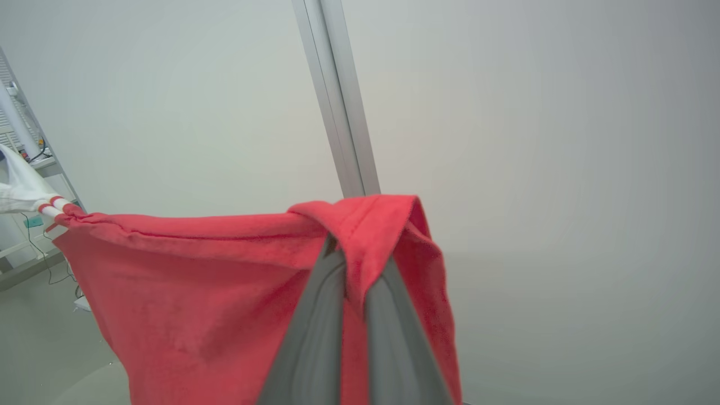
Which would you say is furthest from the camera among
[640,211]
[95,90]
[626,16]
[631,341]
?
[95,90]

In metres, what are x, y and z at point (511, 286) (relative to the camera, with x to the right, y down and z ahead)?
(0.233, 0.132, 0.415)

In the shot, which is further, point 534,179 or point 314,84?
point 314,84

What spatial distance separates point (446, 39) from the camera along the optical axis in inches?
12.83

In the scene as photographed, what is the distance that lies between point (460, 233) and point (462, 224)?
14mm

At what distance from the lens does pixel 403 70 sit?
1.167 feet

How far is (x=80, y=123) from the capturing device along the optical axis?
662 millimetres

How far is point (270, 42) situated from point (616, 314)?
63.6 centimetres

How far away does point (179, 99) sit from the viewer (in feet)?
1.691

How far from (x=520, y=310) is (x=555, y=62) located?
0.350 metres

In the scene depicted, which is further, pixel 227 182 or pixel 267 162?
pixel 227 182

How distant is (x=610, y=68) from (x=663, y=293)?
0.984ft

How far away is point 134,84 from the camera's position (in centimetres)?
54.4

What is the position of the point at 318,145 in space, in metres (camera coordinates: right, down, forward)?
(-0.065, -0.088, 0.443)

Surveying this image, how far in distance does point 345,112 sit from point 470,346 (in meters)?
0.457

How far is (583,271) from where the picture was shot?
1.204 feet

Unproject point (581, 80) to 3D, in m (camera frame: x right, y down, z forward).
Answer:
(0.245, -0.131, 0.293)

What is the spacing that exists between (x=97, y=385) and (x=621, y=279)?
0.908 meters

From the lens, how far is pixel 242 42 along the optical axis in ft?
1.390

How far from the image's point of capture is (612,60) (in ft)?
0.906

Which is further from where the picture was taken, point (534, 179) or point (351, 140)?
point (351, 140)

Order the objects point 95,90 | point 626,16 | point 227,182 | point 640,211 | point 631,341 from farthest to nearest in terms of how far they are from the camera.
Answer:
point 95,90
point 227,182
point 631,341
point 640,211
point 626,16

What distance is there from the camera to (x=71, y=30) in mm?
507
